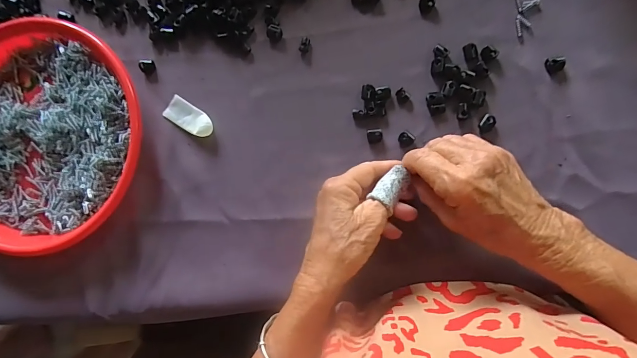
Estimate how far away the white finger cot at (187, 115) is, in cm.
35.8
